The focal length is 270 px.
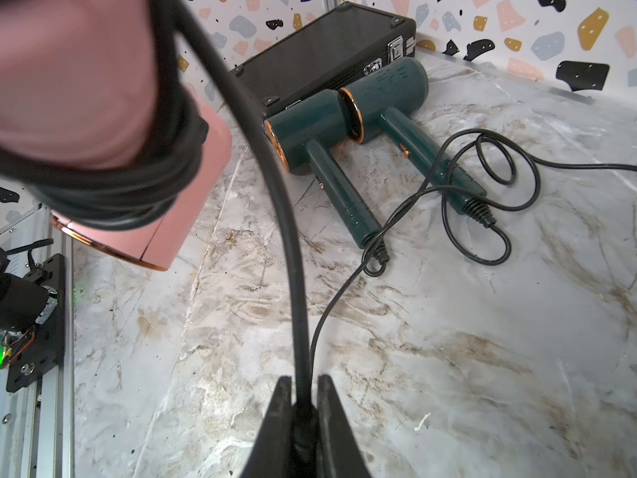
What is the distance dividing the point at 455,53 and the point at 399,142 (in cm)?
28.3

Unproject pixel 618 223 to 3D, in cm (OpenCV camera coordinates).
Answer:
(28.4, -1.4, 26.9)

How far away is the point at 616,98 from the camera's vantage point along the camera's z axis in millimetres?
361

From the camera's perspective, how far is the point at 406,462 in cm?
21.1

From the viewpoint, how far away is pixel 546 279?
0.843 ft

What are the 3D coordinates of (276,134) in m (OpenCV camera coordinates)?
(-0.057, -0.132, 0.358)

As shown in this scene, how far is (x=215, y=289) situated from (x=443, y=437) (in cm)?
27.0

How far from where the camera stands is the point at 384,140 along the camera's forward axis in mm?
401

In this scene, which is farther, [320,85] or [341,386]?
[320,85]

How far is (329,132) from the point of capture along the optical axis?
374 mm

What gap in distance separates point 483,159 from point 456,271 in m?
0.116

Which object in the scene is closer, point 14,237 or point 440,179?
point 440,179

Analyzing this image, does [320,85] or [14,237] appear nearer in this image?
[320,85]

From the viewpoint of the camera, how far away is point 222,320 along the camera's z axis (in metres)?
0.308

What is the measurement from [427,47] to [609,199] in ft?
1.332

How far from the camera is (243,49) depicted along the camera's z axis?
24.06 inches

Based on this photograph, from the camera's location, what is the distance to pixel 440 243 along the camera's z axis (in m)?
0.298

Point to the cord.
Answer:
(292, 256)
